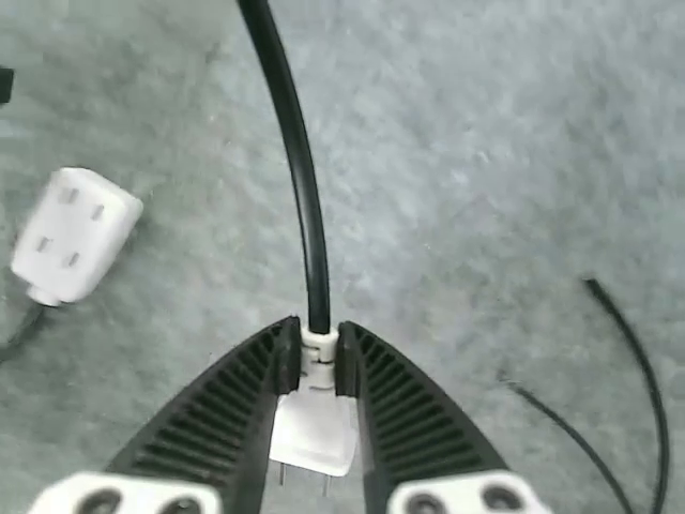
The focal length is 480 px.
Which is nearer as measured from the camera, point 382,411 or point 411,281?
point 382,411

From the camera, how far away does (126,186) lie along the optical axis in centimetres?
21.7

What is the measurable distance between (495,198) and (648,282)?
3.26 inches

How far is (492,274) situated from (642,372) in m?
0.086

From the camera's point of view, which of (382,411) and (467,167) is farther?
(467,167)

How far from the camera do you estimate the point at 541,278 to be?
226 millimetres

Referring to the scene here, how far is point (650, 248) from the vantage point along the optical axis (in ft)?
0.744

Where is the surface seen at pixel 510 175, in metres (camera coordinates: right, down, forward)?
(0.079, -0.035, 0.222)

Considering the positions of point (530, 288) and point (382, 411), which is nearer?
point (382, 411)

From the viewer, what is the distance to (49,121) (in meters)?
0.215

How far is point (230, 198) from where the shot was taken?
0.716ft

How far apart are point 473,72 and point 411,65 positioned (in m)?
0.028

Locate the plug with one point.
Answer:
(313, 434)

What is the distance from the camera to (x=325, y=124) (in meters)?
0.217

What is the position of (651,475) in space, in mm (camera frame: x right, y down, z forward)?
(153, 109, 235)

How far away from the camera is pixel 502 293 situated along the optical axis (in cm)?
22.6

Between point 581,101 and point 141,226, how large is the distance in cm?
20.6

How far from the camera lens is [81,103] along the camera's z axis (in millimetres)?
215
